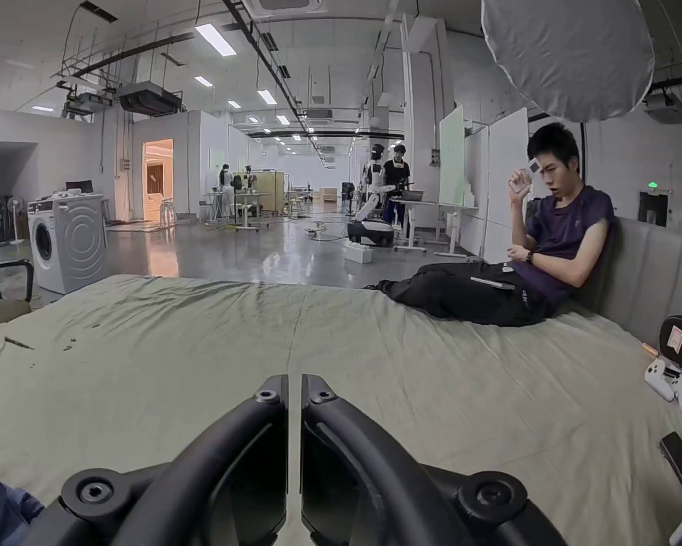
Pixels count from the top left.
(1) Quick one: depth of the spot at pixel (x=177, y=228) in feet? Round it. Write numbers in words.
Solution: eighteen feet
(2) Depth to the spot at pixel (x=117, y=93), please. (in feet) Round it. Write numbers in words.
Solution: fourteen feet
(3) The spot at pixel (x=211, y=225): more than 31 feet from the lens or not? (yes/no)
Solution: no
